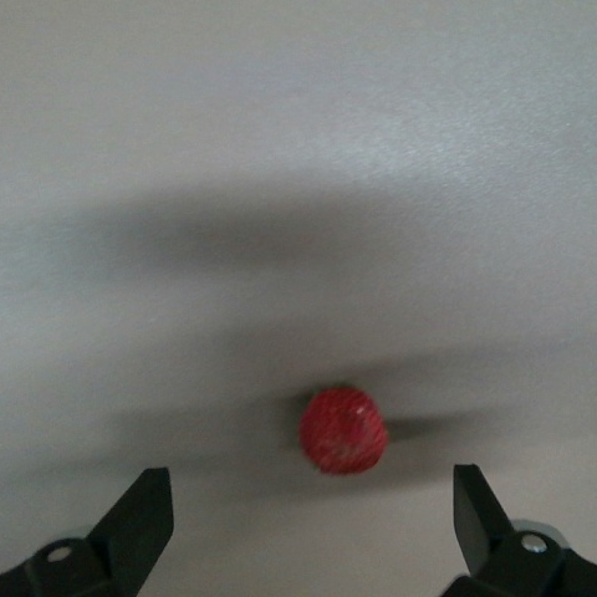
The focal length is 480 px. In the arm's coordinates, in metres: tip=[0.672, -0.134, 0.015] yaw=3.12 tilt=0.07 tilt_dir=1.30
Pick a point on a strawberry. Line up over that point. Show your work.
Strawberry: pixel (342, 432)
Spot straight below the gripper: (314, 465)
Gap right in the image ≈ 0.010 m
Gap up in the image ≈ 0.013 m
Image right, in the arm's axes = (cos(yaw), sin(yaw)) = (cos(3.12), sin(3.12)) = (-1.000, 0.022)
Image up, in the arm's axes = (-sin(yaw), cos(yaw)) = (-0.022, -1.000)
Move = gap right × image right + gap up × image up = 0.010 × (-1.000, 0.022) + 0.013 × (-0.022, -1.000) = (-0.010, -0.013) m
New position = tip + move = (0.672, -0.134) + (-0.010, -0.013) = (0.662, -0.147) m
Distance to move = √((-0.010)² + (-0.013)²) = 0.016 m
Lined up to begin with (within 0.02 m)? 0.016 < 0.02, so yes
